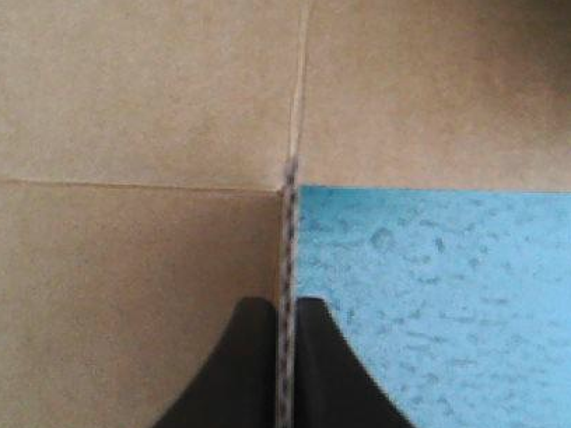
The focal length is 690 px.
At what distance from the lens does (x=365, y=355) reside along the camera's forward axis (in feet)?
0.903

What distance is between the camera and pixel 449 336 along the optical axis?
0.281 metres

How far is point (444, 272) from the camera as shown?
281mm

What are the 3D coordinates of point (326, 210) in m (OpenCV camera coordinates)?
(0.016, -0.001, 0.272)

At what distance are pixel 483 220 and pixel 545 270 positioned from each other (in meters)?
0.034

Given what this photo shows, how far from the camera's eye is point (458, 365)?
28.2cm

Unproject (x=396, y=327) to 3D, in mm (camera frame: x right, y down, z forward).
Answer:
(44, 45, 277)

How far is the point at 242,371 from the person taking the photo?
0.307 ft

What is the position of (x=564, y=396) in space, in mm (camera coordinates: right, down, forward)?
(113, 74, 291)

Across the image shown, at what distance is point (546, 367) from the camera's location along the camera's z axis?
0.951 ft

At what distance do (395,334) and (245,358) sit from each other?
0.620ft

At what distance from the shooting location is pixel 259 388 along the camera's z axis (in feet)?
0.298

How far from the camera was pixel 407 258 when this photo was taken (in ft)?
0.912

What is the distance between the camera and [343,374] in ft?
0.309
